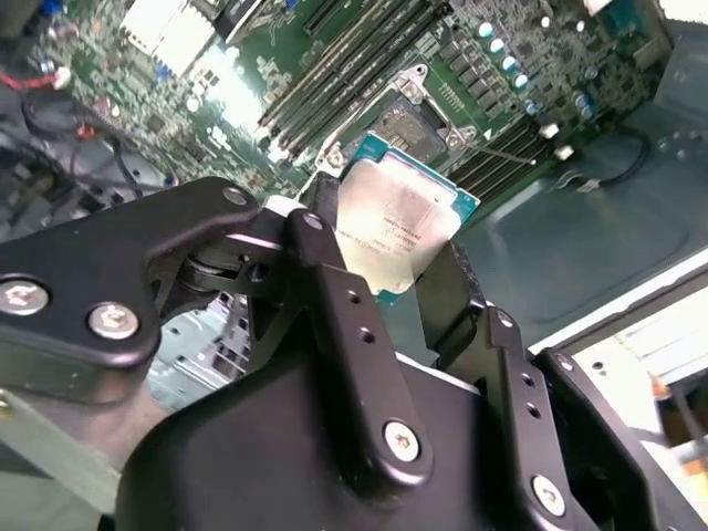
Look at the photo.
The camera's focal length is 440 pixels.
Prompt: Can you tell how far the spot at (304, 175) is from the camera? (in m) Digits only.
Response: 0.33

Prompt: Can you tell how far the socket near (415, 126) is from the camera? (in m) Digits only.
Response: 0.31

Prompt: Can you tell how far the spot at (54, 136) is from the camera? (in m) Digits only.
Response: 0.31

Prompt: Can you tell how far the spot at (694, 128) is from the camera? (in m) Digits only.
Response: 0.22

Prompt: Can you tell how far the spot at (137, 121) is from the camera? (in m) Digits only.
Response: 0.31

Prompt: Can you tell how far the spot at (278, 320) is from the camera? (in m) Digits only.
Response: 0.10

